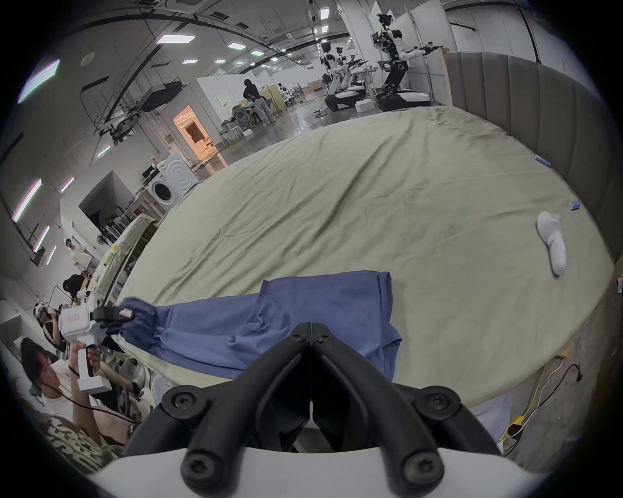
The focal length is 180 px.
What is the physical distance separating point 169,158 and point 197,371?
10.558ft

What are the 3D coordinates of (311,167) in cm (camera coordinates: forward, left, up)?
(55.0, -0.2, 26.0)

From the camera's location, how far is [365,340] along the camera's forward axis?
0.168 meters

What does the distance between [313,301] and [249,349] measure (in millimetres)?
107

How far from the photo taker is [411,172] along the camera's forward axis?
37.2 centimetres

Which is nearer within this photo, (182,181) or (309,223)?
(309,223)

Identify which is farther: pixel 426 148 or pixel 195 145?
pixel 195 145

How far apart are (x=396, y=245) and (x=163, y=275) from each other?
2.255 ft

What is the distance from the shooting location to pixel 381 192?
363 millimetres

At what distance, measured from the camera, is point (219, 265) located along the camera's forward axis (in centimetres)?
40.2

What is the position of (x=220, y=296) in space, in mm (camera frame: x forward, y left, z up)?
(338, 184, -96)

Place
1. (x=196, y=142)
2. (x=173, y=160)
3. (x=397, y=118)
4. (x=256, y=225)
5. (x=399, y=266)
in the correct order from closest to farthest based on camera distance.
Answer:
1. (x=399, y=266)
2. (x=256, y=225)
3. (x=397, y=118)
4. (x=173, y=160)
5. (x=196, y=142)

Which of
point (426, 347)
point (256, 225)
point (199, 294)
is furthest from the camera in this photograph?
point (256, 225)

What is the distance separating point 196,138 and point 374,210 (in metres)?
8.494

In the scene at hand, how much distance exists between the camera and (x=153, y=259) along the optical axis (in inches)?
25.25

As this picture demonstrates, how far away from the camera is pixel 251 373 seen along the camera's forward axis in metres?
0.063

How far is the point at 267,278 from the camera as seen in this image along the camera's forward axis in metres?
0.323

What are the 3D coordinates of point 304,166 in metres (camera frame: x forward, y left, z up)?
(0.578, 0.022, 0.279)

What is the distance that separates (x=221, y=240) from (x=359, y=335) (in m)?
0.435

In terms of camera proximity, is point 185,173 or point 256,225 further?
point 185,173

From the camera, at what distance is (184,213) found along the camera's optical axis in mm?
821

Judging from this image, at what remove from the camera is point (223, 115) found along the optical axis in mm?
5286

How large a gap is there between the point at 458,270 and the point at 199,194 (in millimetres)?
1181
